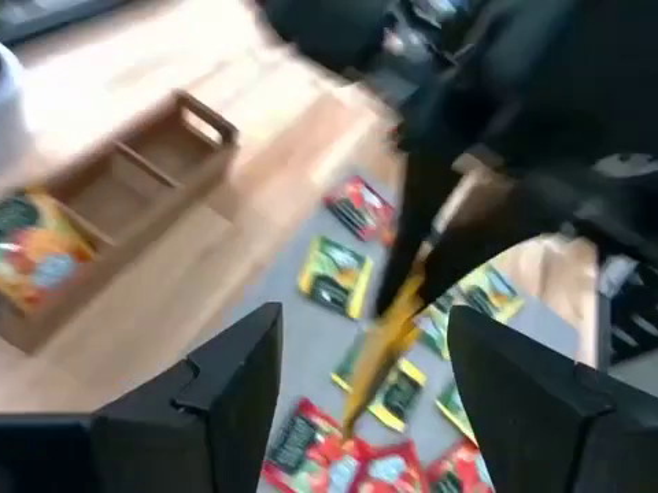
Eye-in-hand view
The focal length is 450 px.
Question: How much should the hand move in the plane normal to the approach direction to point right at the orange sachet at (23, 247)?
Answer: Left by 8.5 in / down by 1.6 in.

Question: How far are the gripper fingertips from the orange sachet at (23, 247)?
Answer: 11.1 in.

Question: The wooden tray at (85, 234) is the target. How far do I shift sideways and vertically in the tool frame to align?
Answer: Left by 7.6 in / down by 1.8 in.

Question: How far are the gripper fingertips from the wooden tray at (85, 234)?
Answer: 11.4 in.

